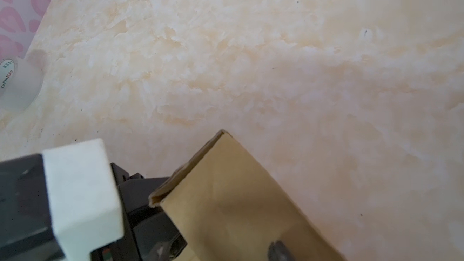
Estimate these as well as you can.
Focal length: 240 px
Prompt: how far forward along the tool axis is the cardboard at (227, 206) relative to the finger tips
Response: 2.1 cm

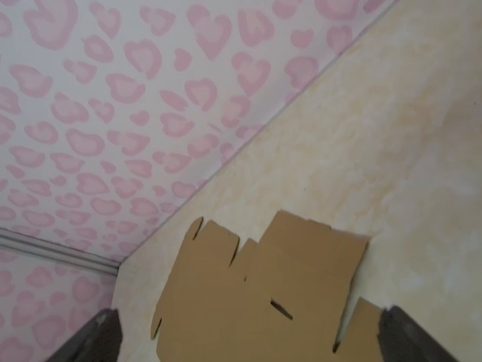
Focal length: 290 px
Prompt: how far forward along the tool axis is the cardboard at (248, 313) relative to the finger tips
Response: 20.2 cm

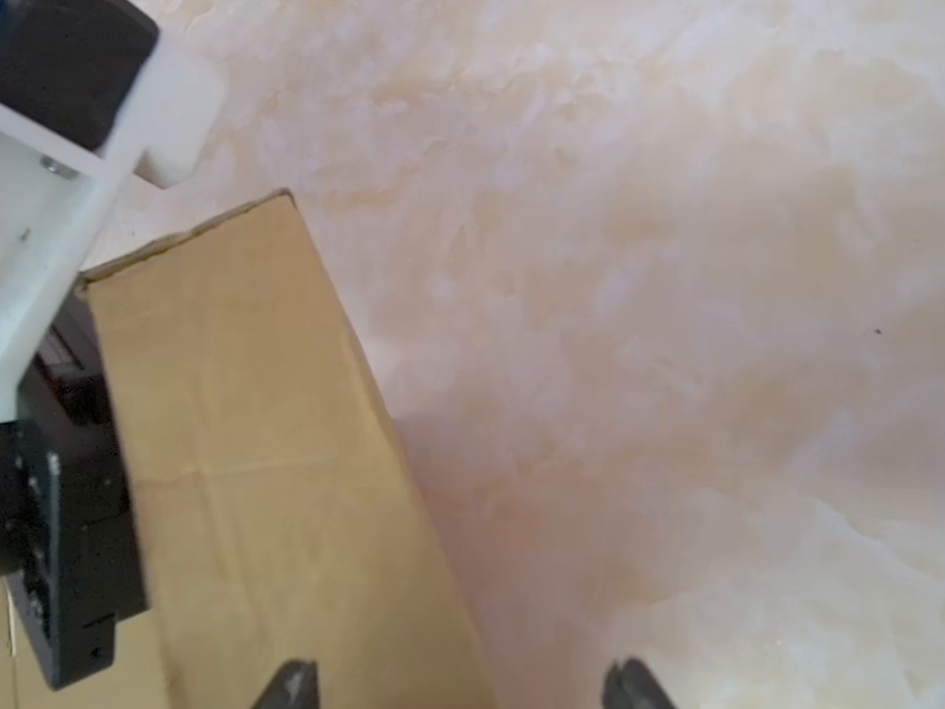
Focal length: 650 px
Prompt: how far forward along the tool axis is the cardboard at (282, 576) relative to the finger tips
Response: 2.4 cm

